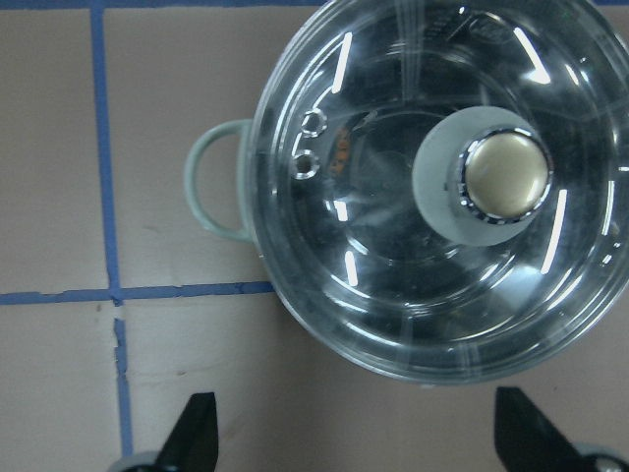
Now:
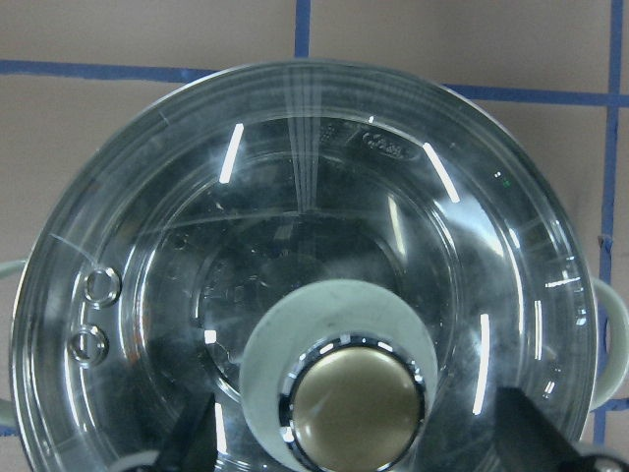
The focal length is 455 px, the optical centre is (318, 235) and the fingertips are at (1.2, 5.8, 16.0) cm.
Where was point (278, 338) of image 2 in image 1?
[441, 146]
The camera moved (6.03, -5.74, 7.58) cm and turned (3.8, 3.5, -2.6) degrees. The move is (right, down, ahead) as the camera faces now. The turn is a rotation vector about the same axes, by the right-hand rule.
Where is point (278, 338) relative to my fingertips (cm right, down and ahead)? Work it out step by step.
Match in image 1: (441, 146)
Lens distortion: small
With the camera's turn undone = (441, 146) rotated by (-3.8, -3.5, 2.6) degrees = (414, 183)
Disparity in y = 183 - 338 = -155 px
Pixels from centre = 183 - 235 = -52 px
Depth = (focal length × move down - pixels from centre × move ahead) / disparity = (455 × (-5.74) - (-52) × 7.58) / (-155) = (-2611.7 - (-394.16)) / (-155) = -2217.54 / (-155) = 14.3 cm
Right of the camera = (x - centre x) × depth / focal length = (278 - 318) × 14.3 / 455 = -1.3 cm
Down from the camera = (y - centre y) × depth / focal length = (338 - 235) × 14.3 / 455 = 3.2 cm
From the fingertips = (right, down, depth) - fingertips = (-1.3, 3.2, 14.3) - (1.2, 5.8, 16.0) = (-2.5, -2.6, -1.7) cm
If I closed now, would that point be between the fingertips? no
